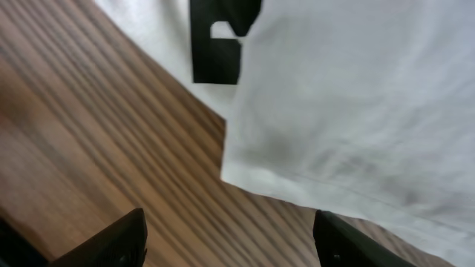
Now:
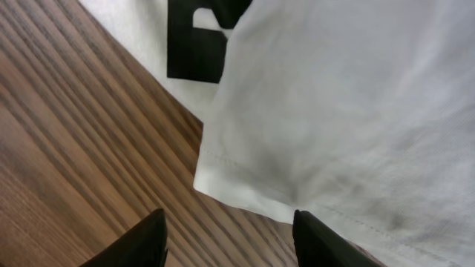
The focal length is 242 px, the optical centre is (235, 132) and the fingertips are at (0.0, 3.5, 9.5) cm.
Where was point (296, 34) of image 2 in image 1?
[302, 34]
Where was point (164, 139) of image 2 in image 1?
[192, 137]
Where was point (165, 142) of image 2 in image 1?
[193, 140]
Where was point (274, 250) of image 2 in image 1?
[298, 235]
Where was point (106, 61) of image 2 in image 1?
[140, 74]
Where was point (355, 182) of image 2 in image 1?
[367, 161]
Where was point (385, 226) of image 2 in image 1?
[400, 202]
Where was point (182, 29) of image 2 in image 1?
[202, 41]
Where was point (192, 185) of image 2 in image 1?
[219, 177]
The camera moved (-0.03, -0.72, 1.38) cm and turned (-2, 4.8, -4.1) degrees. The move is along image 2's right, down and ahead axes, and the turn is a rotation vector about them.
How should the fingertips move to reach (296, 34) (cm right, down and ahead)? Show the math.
Same point in image 1: (302, 34)
Lens distortion: small
Without the rotation = (302, 34) rotated by (2, -4.8, 4.1) degrees = (288, 31)
Parallax in x = 288 - 296 = -8 px, too small to triangulate
Depth by eye ≈ 9.5 cm
Right of the camera = (x - centre x) · depth / focal length = (296 - 235) · 9.5 / 242 = 2.4 cm
Down from the camera = (y - centre y) · depth / focal length = (34 - 132) · 9.5 / 242 = -3.8 cm
From the fingertips = (right, down, depth) - fingertips = (2.4, -3.8, 9.5) - (0.0, 3.5, 9.5) = (2.4, -7.3, 0.0) cm
Between the fingers? no
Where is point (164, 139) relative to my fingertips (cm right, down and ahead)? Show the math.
Same point in image 1: (192, 137)
Lens distortion: small
Without the rotation = (192, 137) rotated by (2, -4.8, 4.1) degrees = (171, 125)
Parallax in y = 125 - 139 = -14 px
Pixels from centre = 125 - 132 = -7 px
Depth = (focal length · move down - pixels from centre · move ahead) / parallax = (242 · (-0.72) - (-7) · 1.38) / (-14) = (-174.24 - (-9.66)) / (-14) = -164.58 / (-14) = 11.8 cm
Right of the camera = (x - centre x) · depth / focal length = (164 - 235) · 11.8 / 242 = -3.5 cm
Down from the camera = (y - centre y) · depth / focal length = (139 - 132) · 11.8 / 242 = 0.3 cm
From the fingertips = (right, down, depth) - fingertips = (-3.5, 0.3, 11.8) - (0.0, 3.5, 9.5) = (-3.5, -3.2, 2.3) cm
Between the fingers? no
